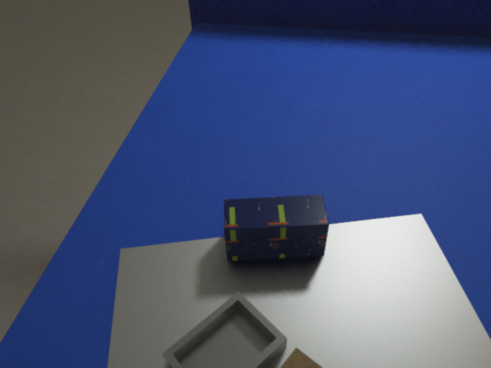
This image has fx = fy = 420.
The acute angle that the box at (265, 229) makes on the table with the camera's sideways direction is 2°.
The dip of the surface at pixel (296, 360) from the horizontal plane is 0°.
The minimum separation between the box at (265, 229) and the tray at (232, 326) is 2.0 inches.
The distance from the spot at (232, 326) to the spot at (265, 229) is 3.9 inches.
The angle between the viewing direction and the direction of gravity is 45°.
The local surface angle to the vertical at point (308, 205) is 90°.
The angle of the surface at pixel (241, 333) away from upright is 90°.
